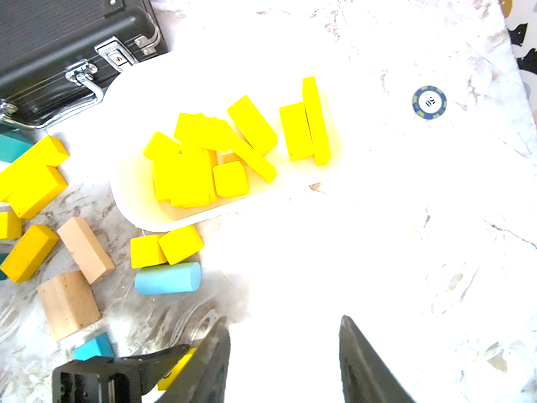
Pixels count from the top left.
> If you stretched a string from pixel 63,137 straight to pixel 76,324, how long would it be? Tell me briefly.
0.220 m
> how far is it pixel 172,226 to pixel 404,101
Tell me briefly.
~0.295 m
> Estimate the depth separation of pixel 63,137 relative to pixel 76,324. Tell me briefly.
Pixel 63,137 sits 0.063 m further back.
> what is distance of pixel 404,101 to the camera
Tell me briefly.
0.267 m from the camera.
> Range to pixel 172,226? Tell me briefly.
0.215 m or so.
